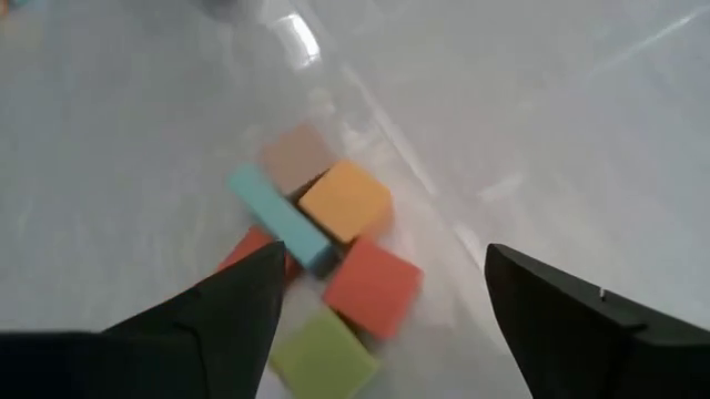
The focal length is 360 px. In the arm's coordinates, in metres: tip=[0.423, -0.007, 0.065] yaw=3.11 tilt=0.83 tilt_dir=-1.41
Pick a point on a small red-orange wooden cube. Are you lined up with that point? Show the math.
Small red-orange wooden cube: pixel (373, 287)
Going straight down, the gripper lands at: (402, 287)
Offset right in the image ≈ -0.011 m
Offset up in the image ≈ 0.000 m
Image right, in the arm's axes = (cos(yaw), sin(yaw)) = (cos(3.11), sin(3.11)) = (-1.000, 0.032)
Image up, in the arm's axes = (-sin(yaw), cos(yaw)) = (-0.032, -1.000)
Move = offset right × image right + offset up × image up = -0.011 × (-1.000, 0.032) + 0.000 × (-0.032, -1.000) = (0.011, 0.000) m
New position = tip + move = (0.423, -0.007) + (0.011, 0.000) = (0.434, -0.007) m
Distance to move = √(0.011² + 0.000²) = 0.011 m
Lined up (within 0.02 m)? 0.011 < 0.02, so yes
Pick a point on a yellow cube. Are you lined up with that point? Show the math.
Yellow cube: pixel (346, 201)
Going straight down, the gripper lands at: (402, 287)
Offset right in the image ≈ -0.021 m
Offset up in the image ≈ 0.035 m
Image right, in the arm's axes = (cos(yaw), sin(yaw)) = (cos(3.11), sin(3.11)) = (-1.000, 0.032)
Image up, in the arm's axes = (-sin(yaw), cos(yaw)) = (-0.032, -1.000)
Move = offset right × image right + offset up × image up = -0.021 × (-1.000, 0.032) + 0.035 × (-0.032, -1.000) = (0.020, -0.036) m
New position = tip + move = (0.423, -0.007) + (0.020, -0.036) = (0.443, -0.043) m
Distance to move = √(0.020² + (-0.036)²) = 0.041 m
Lined up (within 0.02 m)? 0.041 ≥ 0.02, so no
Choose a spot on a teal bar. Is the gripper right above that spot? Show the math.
Teal bar: pixel (284, 222)
Going straight down, the gripper lands at: (402, 287)
Offset right in the image ≈ -0.049 m
Offset up in the image ≈ 0.028 m
Image right, in the arm's axes = (cos(yaw), sin(yaw)) = (cos(3.11), sin(3.11)) = (-1.000, 0.032)
Image up, in the arm's axes = (-sin(yaw), cos(yaw)) = (-0.032, -1.000)
Move = offset right × image right + offset up × image up = -0.049 × (-1.000, 0.032) + 0.028 × (-0.032, -1.000) = (0.048, -0.030) m
New position = tip + move = (0.423, -0.007) + (0.048, -0.030) = (0.471, -0.037) m
Distance to move = √(0.048² + (-0.030)²) = 0.057 m
Lined up (within 0.02 m)? 0.057 ≥ 0.02, so no
